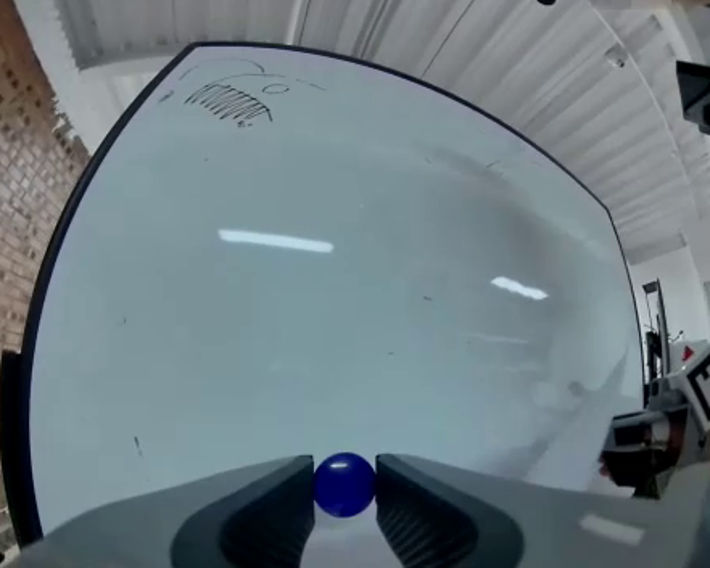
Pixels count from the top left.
Of point column 311, row 354 and the blue-headed white pin seen at column 345, row 485, the more distant from the viewpoint is point column 311, row 354.
Checking point column 549, row 420 against point column 456, row 422, the one with less depth is point column 456, row 422.
Looking at point column 430, row 330 and point column 390, row 181, the one further back is point column 390, row 181.
In camera coordinates, point column 258, row 147 has a depth of 253 millimetres.
Point column 346, row 209 appears at a camera distance of 254 millimetres.
Measured point to point, point column 390, row 181 and the blue-headed white pin seen at column 345, row 485 are 298 millimetres apart.
The straight-line distance between point column 430, row 330 and point column 258, row 147 is 273 millimetres.
